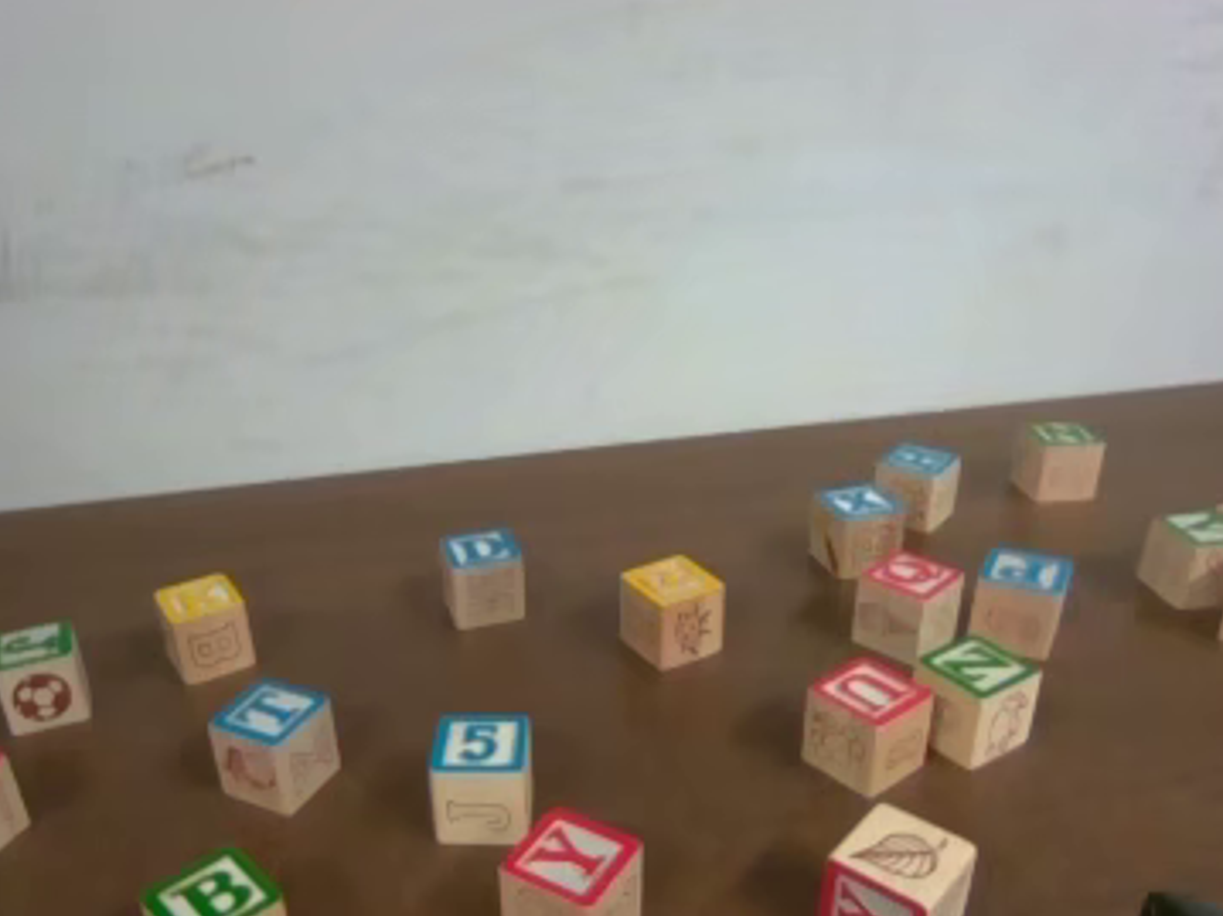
[request] width check, the red-lettered cube at [867, 709] vs 0.023 m: is it wider
[reply] yes
